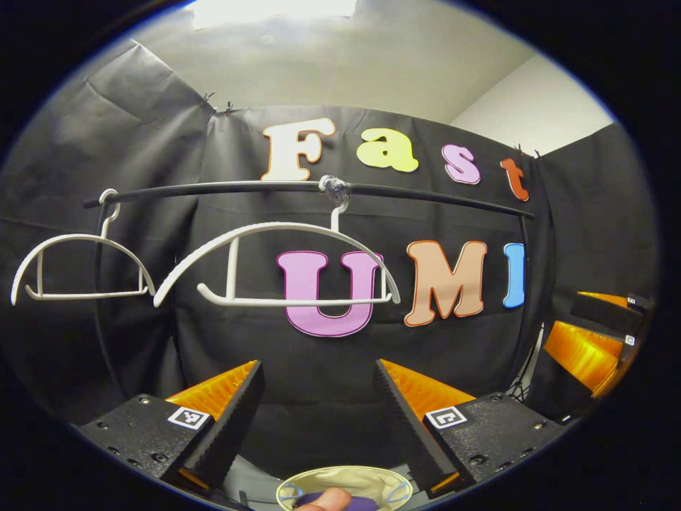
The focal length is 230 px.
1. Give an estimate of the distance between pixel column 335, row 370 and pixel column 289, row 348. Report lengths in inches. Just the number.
6.3
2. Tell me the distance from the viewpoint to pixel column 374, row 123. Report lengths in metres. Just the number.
0.751
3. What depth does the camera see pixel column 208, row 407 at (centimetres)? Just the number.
7.1
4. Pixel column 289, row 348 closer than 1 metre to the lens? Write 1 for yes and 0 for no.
1
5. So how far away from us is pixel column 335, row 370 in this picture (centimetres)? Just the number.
59.6
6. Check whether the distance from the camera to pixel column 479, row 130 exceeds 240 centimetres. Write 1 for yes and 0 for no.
0
